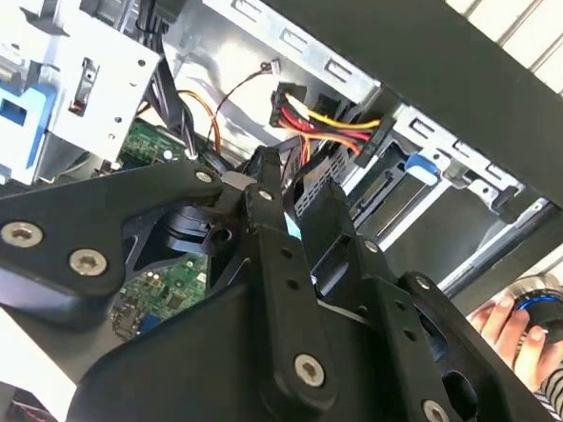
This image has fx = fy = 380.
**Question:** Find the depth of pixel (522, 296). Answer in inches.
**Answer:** 17.1 inches

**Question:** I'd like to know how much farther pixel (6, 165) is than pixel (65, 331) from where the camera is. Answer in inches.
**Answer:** 4.7 inches

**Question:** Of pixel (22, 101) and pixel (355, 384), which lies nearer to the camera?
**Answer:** pixel (355, 384)

